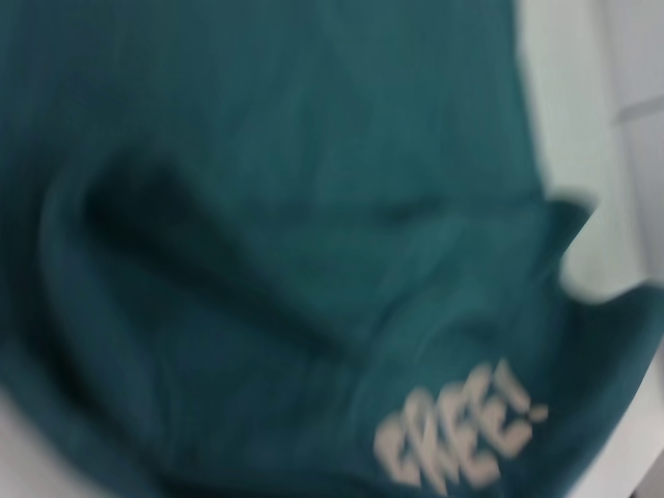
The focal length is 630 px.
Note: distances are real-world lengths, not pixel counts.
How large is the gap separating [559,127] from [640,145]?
273mm

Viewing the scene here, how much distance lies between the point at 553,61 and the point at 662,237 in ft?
1.073

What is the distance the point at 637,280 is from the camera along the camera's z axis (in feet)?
2.453

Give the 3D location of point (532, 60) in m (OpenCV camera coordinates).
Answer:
(0.192, -0.178, 0.590)

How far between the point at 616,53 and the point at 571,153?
0.954 ft

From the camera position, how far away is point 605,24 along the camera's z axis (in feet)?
2.680

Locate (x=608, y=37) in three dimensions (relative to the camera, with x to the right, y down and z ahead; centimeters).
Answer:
(36.4, -27.8, 82.2)

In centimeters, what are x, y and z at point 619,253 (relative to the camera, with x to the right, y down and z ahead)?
(32.7, 0.1, 71.0)

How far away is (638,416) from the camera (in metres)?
0.664

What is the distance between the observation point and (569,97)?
0.656m

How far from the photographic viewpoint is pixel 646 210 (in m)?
0.825

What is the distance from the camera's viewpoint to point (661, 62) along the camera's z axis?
80.3 cm

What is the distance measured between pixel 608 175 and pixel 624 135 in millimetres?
121

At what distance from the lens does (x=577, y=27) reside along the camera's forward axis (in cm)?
71.8

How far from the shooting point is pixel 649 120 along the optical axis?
817 mm

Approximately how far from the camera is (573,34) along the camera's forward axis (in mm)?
704
